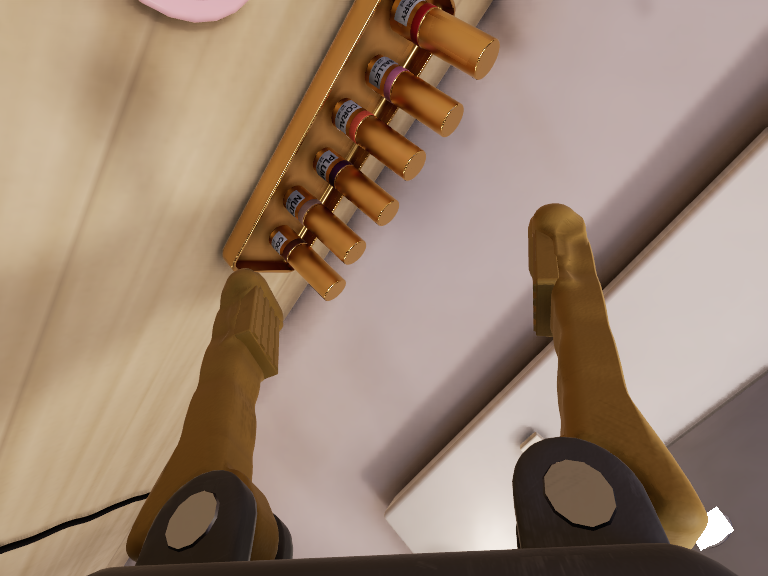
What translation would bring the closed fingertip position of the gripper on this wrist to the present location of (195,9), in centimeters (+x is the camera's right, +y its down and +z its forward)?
(-7.7, -10.1, -0.2)

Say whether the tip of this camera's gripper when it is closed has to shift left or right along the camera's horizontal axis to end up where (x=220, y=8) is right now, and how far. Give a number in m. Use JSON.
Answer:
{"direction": "left", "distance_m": 0.070}

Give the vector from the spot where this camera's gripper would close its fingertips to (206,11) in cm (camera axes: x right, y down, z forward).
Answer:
(-7.5, -10.3, 0.1)

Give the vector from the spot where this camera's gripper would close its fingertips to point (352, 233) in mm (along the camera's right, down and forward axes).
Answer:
(-26, -31, 107)

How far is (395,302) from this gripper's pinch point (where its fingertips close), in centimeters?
20.9

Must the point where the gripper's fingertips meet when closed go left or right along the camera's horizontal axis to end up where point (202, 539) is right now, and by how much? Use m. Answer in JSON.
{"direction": "left", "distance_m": 0.034}

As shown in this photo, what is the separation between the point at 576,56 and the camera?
10.52 inches

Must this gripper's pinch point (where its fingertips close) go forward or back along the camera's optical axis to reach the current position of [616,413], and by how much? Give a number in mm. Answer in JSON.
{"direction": "back", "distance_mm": 76}

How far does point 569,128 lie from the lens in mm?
271

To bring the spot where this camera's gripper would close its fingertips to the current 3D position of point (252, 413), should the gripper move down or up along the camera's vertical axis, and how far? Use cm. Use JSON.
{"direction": "down", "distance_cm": 4.4}

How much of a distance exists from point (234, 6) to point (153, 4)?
3.1 cm

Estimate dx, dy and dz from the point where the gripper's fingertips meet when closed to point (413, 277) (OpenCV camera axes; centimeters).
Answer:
(2.5, -0.2, 19.8)

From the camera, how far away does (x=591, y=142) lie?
10.43 inches

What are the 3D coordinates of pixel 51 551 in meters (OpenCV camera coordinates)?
(-0.363, 0.288, 0.371)

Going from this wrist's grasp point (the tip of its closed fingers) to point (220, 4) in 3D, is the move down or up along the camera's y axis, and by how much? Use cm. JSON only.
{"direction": "up", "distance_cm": 10.7}

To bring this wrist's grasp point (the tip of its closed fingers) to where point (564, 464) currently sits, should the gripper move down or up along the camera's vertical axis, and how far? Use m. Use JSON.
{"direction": "down", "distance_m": 0.035}

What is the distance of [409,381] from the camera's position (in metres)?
0.34

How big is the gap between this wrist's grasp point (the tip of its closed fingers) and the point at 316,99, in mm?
140
